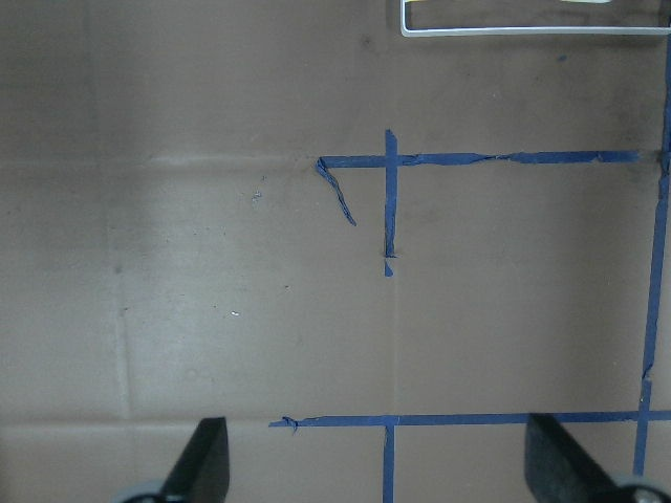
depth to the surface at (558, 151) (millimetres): 421
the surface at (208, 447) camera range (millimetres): 125
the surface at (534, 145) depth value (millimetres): 420
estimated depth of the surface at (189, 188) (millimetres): 424
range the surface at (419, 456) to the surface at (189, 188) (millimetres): 329
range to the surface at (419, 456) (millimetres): 464
